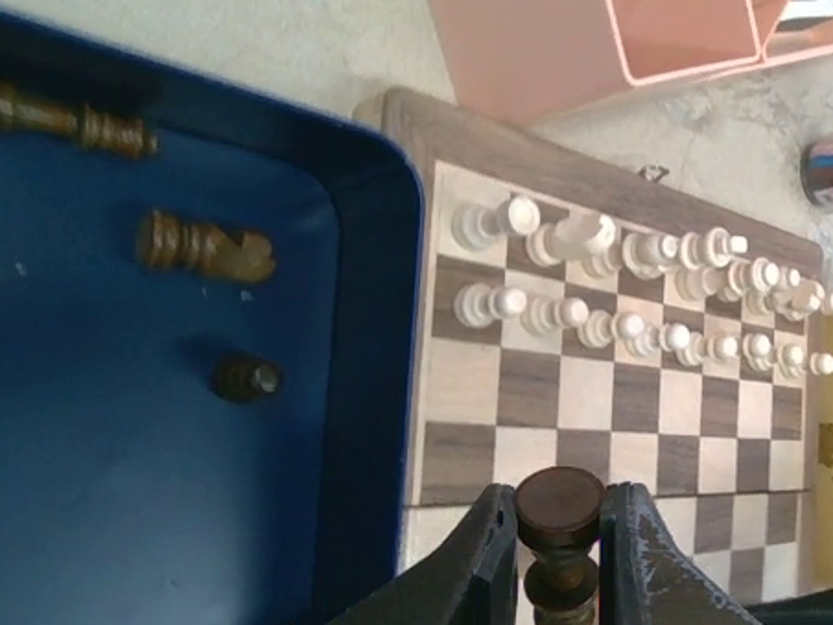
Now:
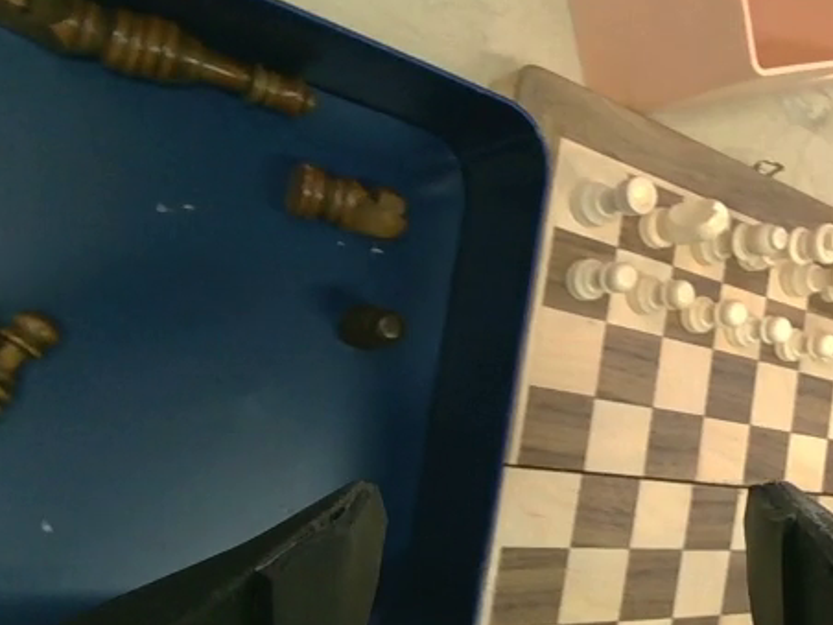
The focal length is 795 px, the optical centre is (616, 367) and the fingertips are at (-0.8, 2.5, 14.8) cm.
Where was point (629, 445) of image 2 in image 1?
[536, 469]
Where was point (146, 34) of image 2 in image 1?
out of view
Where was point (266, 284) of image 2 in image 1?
[121, 344]
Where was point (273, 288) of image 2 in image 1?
[129, 348]
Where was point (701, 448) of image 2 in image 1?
[611, 464]
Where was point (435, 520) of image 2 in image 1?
[337, 574]
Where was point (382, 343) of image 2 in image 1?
[260, 395]
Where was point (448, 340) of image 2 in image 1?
[334, 382]
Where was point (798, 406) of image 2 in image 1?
[705, 409]
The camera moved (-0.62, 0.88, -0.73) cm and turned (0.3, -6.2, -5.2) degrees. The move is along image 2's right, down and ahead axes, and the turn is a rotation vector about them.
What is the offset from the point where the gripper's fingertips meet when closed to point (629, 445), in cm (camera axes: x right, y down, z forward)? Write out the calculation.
Match in image 1: (536, 469)
Lens distortion: small
With the camera's turn undone = (536, 469) rotated by (-0.3, 6.2, 5.2) degrees = (613, 469)
Shift in y = 469 - 445 = 24 px
Pixels from centre = 469 - 367 = 102 px
Depth = (focal length × move down - pixels from centre × move ahead) / shift = (795 × 0.88 - 102 × (-0.73)) / 24 = (699.6 - (-74.46)) / 24 = 774.06 / 24 = 32.3 cm
Right of the camera = (x - centre x) × depth / focal length = (629 - 616) × 32.3 / 795 = 0.5 cm
Down from the camera = (y - centre y) × depth / focal length = (445 - 367) × 32.3 / 795 = 3.2 cm
From the fingertips = (right, down, depth) - fingertips = (0.5, 3.2, 32.3) - (-0.8, 2.5, 14.8) = (1.3, 0.7, 17.5) cm
Would closing now pinch that exact spot? no
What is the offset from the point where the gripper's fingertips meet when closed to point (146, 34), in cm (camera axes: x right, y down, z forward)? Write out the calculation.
Match in image 1: out of view, so can't triangulate
Estimated depth ≈ 21.1 cm
Right of the camera ≈ -12.6 cm
Down from the camera ≈ -9.0 cm
From the fingertips = (right, down, depth) - fingertips = (-12.6, -9.0, 21.1) - (-0.8, 2.5, 14.8) = (-11.8, -11.5, 6.3) cm
Would closing now pinch that exact spot? no
